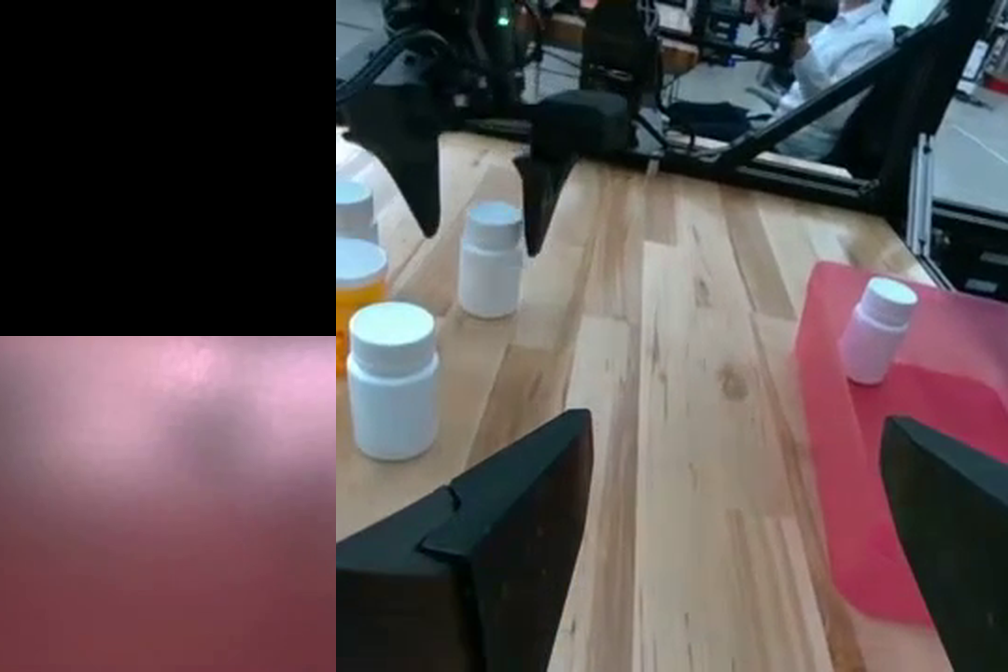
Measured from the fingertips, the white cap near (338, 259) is 11.4 inches away.
